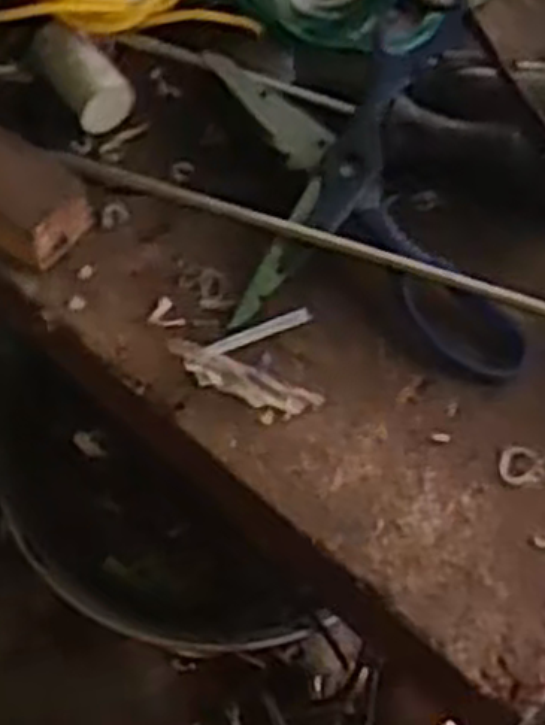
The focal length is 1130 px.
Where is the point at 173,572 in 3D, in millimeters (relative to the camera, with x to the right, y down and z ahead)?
(-63, 134, 710)

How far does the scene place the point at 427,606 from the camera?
47.7 cm

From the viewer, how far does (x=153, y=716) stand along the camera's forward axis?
2.458 ft

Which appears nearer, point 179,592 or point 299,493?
point 299,493

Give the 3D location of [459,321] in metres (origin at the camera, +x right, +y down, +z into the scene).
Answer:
(0.086, -0.018, 0.533)

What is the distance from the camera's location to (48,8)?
555 millimetres

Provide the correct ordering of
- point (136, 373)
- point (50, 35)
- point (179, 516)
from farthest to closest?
point (179, 516) > point (50, 35) > point (136, 373)

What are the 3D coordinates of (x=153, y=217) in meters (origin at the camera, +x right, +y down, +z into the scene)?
(-0.059, -0.071, 0.564)

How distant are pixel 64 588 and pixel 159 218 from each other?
0.286 metres

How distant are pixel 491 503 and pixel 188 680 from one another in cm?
33.6

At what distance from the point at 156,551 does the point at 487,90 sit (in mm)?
341

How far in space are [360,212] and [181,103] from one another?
0.115 meters

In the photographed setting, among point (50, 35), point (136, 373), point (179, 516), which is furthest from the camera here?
point (179, 516)

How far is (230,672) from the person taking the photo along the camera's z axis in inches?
29.96

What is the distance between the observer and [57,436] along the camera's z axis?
733mm

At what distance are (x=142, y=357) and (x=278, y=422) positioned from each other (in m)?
0.070

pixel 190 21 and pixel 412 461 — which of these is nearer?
pixel 412 461

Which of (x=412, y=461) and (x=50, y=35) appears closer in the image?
(x=412, y=461)

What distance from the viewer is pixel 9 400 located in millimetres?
744

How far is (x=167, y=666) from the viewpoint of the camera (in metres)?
0.755

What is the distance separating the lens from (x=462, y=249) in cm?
56.4

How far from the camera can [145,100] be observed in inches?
22.99

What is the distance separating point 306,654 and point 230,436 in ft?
1.048
